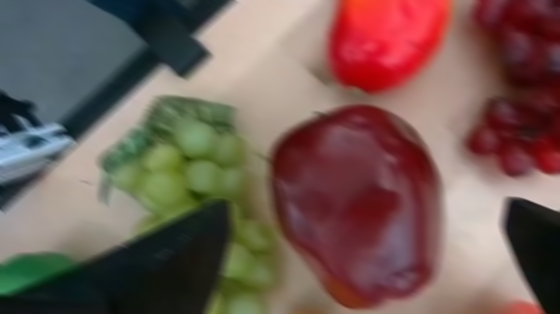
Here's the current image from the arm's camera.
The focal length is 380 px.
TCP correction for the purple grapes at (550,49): right 9.2 cm; up 3.8 cm
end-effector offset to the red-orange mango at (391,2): right 1.9 cm; up 5.8 cm; forward 10.1 cm
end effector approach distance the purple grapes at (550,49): 8.5 cm
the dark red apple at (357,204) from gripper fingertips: 4.3 cm
